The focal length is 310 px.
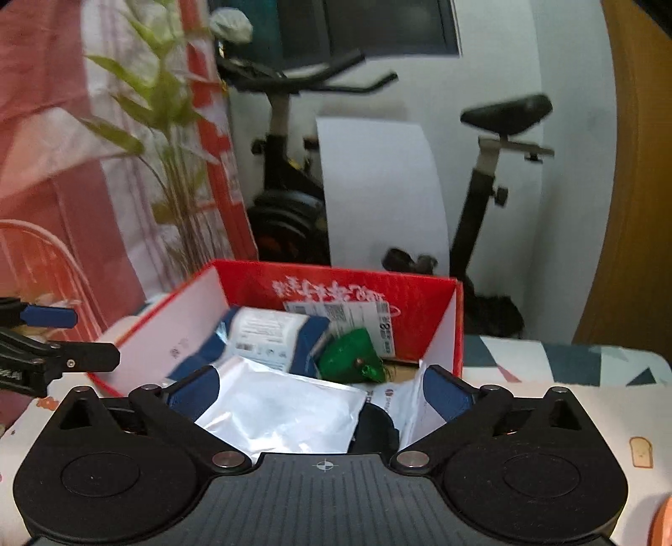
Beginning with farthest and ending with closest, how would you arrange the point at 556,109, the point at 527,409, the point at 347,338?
the point at 556,109 > the point at 347,338 > the point at 527,409

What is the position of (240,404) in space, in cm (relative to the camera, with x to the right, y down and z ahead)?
(-7.5, 10.2, 27.2)

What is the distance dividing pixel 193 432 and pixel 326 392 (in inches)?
8.98

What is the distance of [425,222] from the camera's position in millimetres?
807

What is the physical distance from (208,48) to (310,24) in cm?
63.1

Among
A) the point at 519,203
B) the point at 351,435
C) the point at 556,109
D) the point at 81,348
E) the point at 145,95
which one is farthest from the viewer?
the point at 519,203

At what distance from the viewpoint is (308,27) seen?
93.6 cm

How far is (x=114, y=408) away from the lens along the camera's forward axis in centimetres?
7.2

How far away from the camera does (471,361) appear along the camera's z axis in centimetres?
36.8

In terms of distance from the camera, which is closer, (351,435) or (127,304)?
(351,435)

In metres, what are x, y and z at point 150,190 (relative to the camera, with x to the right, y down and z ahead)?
(-0.359, -0.218, 0.566)

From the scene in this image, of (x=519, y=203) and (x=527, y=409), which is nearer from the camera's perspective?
(x=527, y=409)

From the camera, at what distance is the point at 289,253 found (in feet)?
3.252

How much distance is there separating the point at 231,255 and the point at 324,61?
2.868 feet

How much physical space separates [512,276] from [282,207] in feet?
2.875

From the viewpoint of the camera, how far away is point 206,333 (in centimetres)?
38.7

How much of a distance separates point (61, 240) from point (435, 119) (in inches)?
41.76

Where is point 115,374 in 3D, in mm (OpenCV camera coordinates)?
(-205, 80, 256)

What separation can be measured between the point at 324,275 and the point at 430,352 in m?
0.142

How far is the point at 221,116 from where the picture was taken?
0.702 m

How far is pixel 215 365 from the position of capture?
0.333 m

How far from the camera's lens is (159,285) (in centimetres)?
63.0

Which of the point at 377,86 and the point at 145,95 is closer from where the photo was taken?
the point at 145,95
